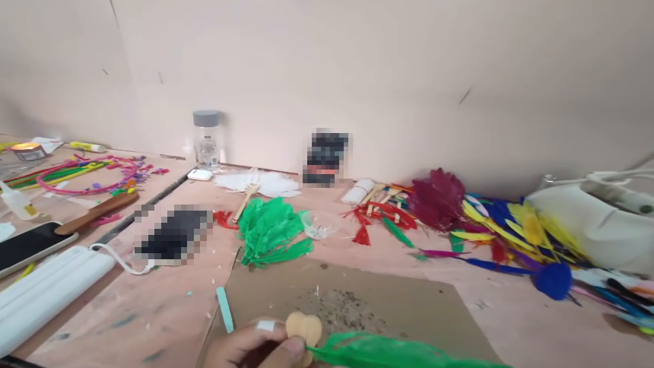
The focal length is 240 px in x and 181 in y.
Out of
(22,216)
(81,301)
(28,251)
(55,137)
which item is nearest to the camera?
(81,301)

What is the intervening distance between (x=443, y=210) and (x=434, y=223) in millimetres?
45

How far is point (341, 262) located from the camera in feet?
1.311

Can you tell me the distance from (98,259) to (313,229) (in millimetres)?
341

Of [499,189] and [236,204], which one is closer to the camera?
[236,204]

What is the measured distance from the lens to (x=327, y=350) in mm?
191

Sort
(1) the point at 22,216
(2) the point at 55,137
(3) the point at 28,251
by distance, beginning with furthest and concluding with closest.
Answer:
(2) the point at 55,137, (3) the point at 28,251, (1) the point at 22,216

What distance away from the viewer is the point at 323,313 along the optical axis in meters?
0.307

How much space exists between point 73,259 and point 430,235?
58.9cm

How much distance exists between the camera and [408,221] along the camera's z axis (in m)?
0.544

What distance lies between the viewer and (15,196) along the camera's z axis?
0.938 ft

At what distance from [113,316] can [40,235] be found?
0.366m

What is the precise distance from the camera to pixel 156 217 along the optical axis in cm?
39.2

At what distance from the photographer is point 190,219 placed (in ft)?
1.345

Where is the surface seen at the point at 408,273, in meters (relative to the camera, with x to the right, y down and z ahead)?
(0.117, 0.181, 0.414)

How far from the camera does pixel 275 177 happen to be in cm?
61.3

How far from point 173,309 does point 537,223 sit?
65.9 centimetres

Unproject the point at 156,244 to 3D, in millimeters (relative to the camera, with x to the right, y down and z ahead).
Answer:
(-272, 132, 334)

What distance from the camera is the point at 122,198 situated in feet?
1.357

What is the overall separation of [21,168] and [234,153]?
1.849ft

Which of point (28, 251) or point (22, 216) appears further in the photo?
point (28, 251)

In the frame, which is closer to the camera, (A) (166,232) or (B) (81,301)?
(B) (81,301)

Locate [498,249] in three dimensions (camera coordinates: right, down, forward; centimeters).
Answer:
(29.0, 15.5, 53.1)
